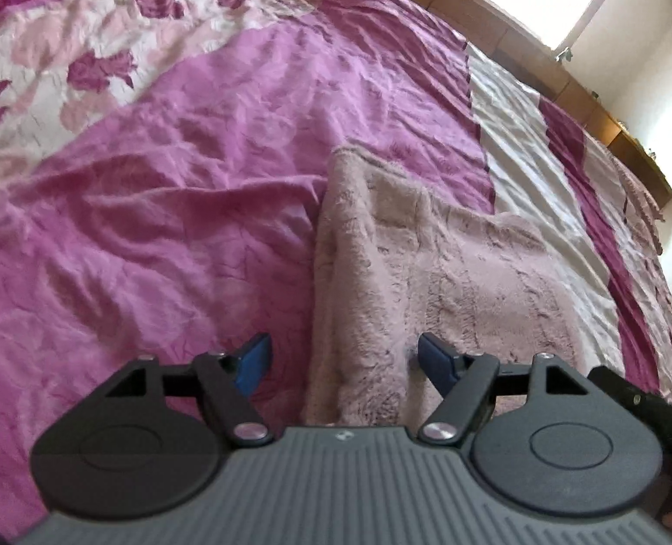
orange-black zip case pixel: Not visible
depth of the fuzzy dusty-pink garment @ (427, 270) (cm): 19.0
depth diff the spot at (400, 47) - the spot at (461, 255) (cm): 35.6
